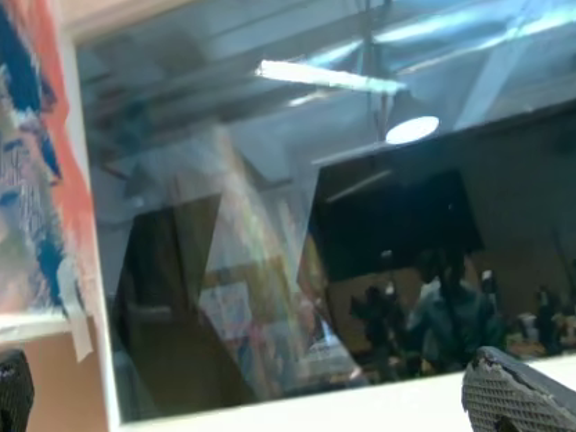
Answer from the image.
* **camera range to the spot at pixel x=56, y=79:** 36.1 inches
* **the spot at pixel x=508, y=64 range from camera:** 33.1 inches
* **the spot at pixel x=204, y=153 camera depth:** 36.6 inches
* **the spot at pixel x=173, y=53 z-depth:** 38.1 inches
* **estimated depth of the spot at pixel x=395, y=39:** 34.7 inches
